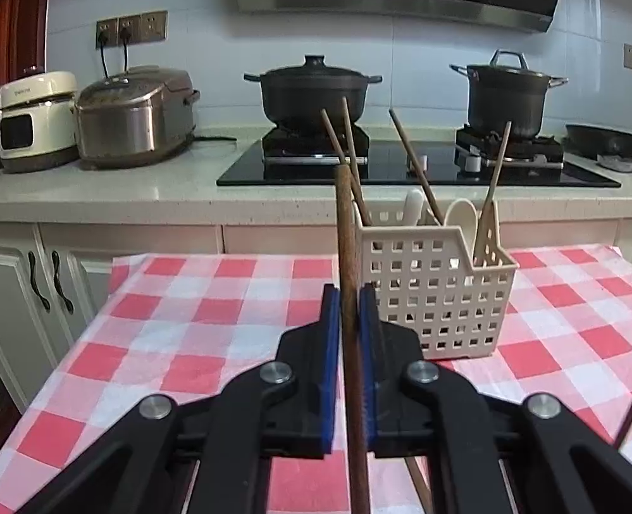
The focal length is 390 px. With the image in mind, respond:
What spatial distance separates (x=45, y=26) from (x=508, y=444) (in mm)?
1522

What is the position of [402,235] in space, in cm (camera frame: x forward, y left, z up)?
(31.1, -6.9, 1.7)

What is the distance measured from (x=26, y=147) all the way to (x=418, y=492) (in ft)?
3.36

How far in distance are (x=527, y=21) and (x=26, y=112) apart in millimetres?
1377

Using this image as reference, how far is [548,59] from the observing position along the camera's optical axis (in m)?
0.98

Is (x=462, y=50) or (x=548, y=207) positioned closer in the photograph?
(x=548, y=207)

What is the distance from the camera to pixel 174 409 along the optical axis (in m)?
0.07

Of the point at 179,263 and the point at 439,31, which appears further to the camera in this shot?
the point at 439,31

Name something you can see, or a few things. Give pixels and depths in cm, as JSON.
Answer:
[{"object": "perforated cream plastic basket", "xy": [431, 291], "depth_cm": 33.4}, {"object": "speckled stone-look counter", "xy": [99, 190], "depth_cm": 62.6}]

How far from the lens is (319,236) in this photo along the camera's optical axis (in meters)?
0.60

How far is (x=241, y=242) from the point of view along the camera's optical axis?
1.998 ft

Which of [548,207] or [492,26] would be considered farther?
[492,26]

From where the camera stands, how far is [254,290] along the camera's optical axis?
1.699ft

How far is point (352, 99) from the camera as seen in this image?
0.75 metres

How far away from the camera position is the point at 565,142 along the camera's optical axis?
106.4cm

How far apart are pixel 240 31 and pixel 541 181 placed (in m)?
0.89

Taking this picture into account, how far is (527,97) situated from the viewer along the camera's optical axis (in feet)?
2.34

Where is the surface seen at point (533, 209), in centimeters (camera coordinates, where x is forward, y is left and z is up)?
(56.6, -35.5, 6.9)
